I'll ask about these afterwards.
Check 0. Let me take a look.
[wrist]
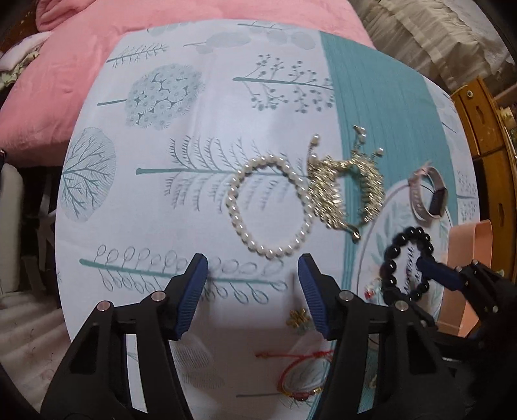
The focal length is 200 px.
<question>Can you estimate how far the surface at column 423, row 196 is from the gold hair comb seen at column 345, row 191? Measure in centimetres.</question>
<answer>The distance is about 11.3 cm.</answer>
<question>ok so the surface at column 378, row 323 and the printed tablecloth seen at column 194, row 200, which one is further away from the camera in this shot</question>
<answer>The farther one is the printed tablecloth seen at column 194, row 200.</answer>
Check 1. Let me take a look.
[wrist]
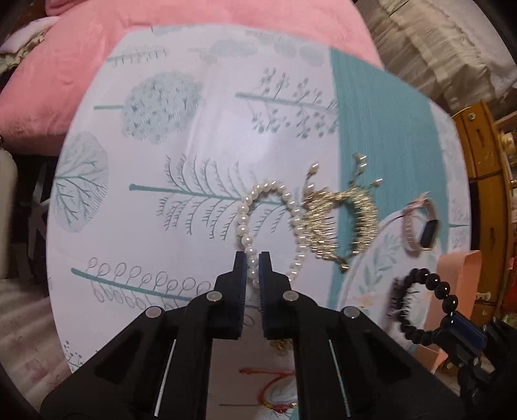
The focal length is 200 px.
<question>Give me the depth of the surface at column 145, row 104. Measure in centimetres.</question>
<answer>Depth: 13.4 cm.</answer>
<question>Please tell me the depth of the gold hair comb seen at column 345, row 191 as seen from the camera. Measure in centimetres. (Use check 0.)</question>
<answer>I'd say 14.6 cm.</answer>
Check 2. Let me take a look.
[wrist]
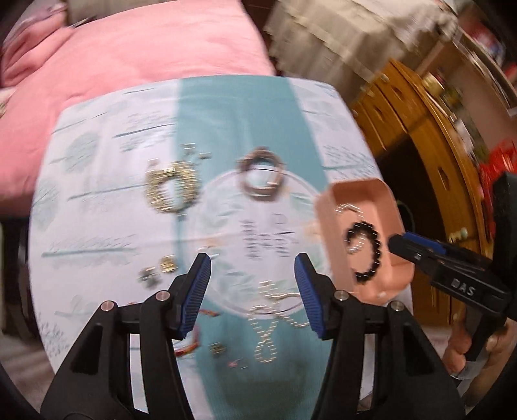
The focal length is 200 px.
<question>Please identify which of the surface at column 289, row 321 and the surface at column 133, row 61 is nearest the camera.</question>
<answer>The nearer one is the surface at column 289, row 321.</answer>
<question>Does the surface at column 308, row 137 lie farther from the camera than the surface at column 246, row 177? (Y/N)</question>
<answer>Y</answer>
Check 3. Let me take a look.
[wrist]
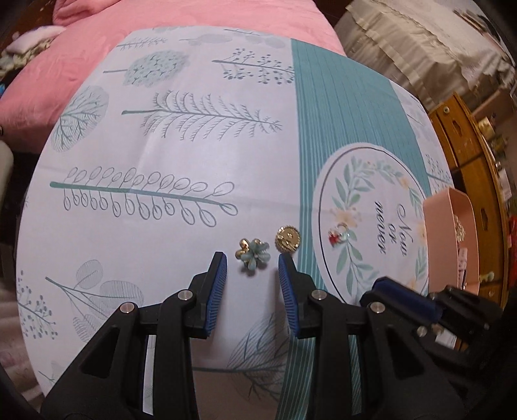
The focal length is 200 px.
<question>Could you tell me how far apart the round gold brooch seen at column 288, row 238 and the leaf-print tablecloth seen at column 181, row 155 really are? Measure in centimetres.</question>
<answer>10.7 cm</answer>
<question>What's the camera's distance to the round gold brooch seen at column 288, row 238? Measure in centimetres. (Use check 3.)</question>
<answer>14.3 cm, roughly.</answer>
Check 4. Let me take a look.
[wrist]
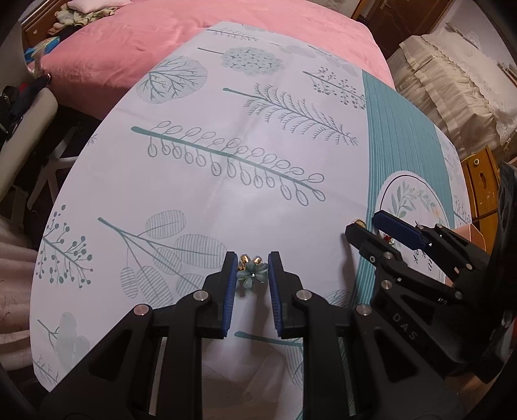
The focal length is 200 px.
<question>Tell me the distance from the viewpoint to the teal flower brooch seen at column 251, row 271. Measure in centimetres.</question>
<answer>The camera is 13.0 cm from the teal flower brooch seen at column 251, row 271.</answer>
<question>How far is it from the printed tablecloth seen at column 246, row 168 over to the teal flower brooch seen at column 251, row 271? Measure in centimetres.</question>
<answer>Approximately 8.3 cm.</answer>
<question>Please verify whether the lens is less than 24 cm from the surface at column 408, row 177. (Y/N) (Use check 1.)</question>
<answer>Y</answer>
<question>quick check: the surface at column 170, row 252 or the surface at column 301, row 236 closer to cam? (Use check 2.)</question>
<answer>The surface at column 170, row 252.</answer>
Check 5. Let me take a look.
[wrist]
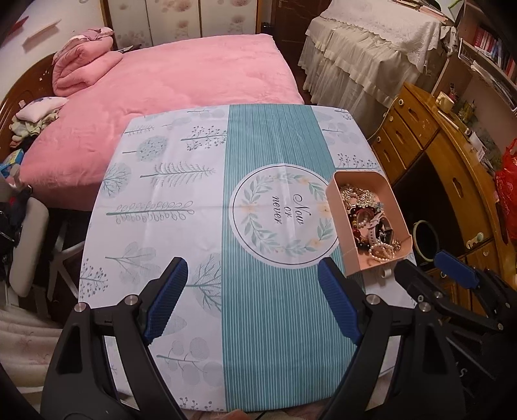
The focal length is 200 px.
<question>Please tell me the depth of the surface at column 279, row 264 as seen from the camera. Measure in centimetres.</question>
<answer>Its depth is about 29.2 cm.</answer>
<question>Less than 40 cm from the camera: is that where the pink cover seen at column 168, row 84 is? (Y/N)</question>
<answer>N</answer>
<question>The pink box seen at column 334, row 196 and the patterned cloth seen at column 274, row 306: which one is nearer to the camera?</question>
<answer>The patterned cloth is the nearer one.</answer>
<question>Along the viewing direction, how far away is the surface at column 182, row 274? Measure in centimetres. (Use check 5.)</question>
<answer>10.8 cm.</answer>
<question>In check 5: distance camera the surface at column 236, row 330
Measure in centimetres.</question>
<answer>It's roughly 23.9 cm from the lens.</answer>
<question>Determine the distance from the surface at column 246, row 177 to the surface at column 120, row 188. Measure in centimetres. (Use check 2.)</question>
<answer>Estimated: 18.0 cm.</answer>
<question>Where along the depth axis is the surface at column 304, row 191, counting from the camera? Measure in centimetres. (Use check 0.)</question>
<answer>I'd estimate 14.2 cm.</answer>
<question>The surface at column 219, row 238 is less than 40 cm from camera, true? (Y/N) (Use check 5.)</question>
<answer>Y</answer>
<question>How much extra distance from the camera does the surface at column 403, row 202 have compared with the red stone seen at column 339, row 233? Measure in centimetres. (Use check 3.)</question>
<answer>I'd say 2.9 cm.</answer>
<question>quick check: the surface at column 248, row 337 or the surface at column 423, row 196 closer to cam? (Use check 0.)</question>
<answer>It looks like the surface at column 248, row 337 is nearer.</answer>
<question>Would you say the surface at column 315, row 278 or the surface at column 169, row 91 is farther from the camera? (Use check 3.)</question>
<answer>The surface at column 169, row 91 is further away.</answer>
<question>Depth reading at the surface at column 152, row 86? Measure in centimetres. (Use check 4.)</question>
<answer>About 17.9 cm from the camera.</answer>
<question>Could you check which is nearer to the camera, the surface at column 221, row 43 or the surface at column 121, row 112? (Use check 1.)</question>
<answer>The surface at column 121, row 112 is nearer.</answer>
